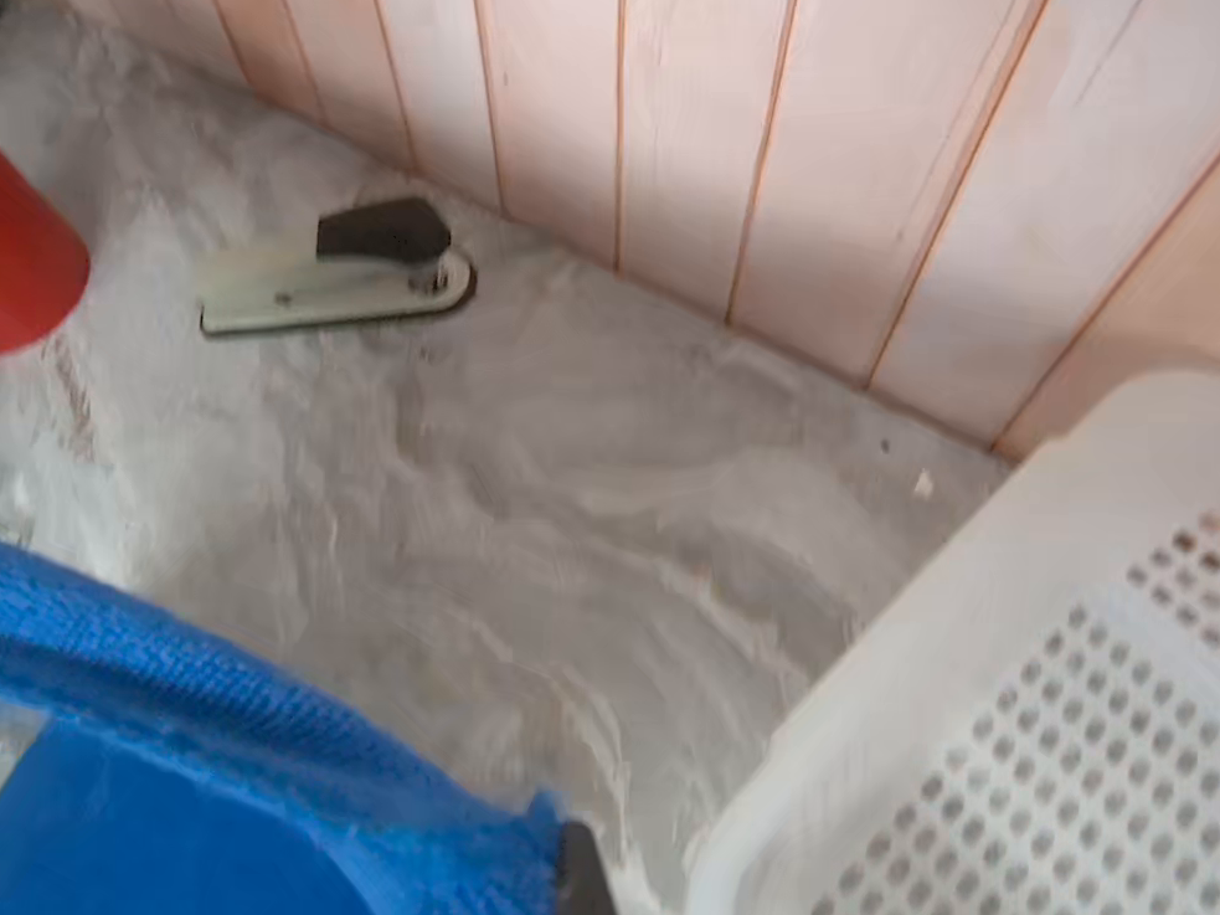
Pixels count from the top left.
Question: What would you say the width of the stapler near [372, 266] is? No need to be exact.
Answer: about 58 mm

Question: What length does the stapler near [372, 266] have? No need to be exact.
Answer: about 142 mm

